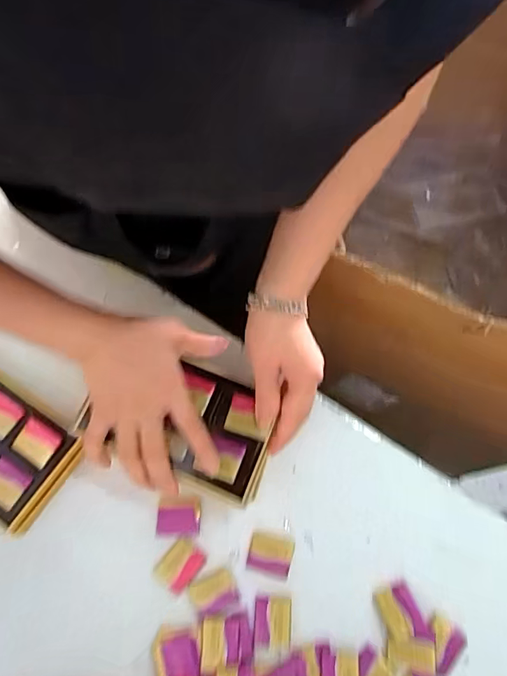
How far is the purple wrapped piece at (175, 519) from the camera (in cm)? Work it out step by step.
Opposite edges: (156, 516), (201, 516)
True size ≈ 4.2 cm
Size in the image = 201 − 156 = 45 px
Focal length ≈ 470 px
Depth = focal length × true size ÷ size in the image = 470 × 4.2 ÷ 45 = 43.9 cm
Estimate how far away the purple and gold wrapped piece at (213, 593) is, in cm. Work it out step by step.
Opposite edges: (190, 602), (235, 581)
True size ≈ 4.5 cm
Size in the image = √((235 − 190)² + (602 − 581)²) = 50 px
Depth = focal length × true size ÷ size in the image = 470 × 4.5 ÷ 50 = 42.3 cm
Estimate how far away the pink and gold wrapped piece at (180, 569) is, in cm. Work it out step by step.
Opposite edges: (198, 545), (163, 584)
True size ≈ 4.7 cm
Size in the image = √((198 − 163)² + (584 − 545)²) = 52 px
Depth = focal length × true size ÷ size in the image = 470 × 4.7 ÷ 52 = 42.5 cm
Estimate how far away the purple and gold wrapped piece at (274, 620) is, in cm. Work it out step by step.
Opposite edges: (274, 595), (272, 652)
True size ≈ 5.0 cm
Size in the image = √((274 − 272)² + (652 − 595)²) = 57 px
Depth = focal length × true size ÷ size in the image = 470 × 5.0 ÷ 57 = 41.2 cm
